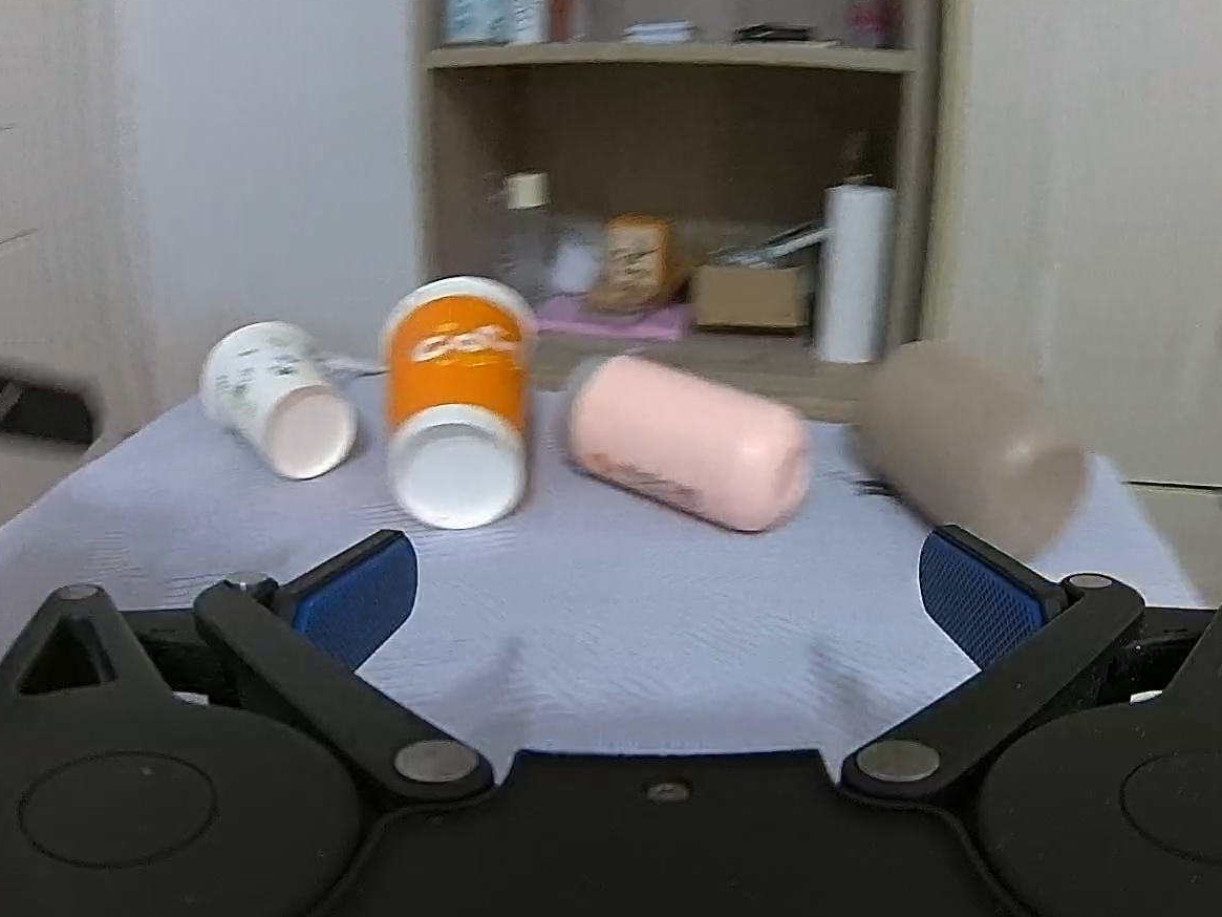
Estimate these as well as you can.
Input: Placing a thin print of this photo face down on a lightbox and looking down through the paper, which side would the tan cup seen at [969, 448] appear on: left or right?
Output: left
Input: Putting the pink bottle seen at [719, 453] and the tan cup seen at [969, 448] in a lunchbox without changing their sideways order in the image, on which side does the tan cup seen at [969, 448] end up: left or right?
Output: right
Input: Which direction, right or left, would the orange cup seen at [456, 344] need to go to end up on the other side of the pink bottle seen at [719, 453] as seen by the camera?
Output: right
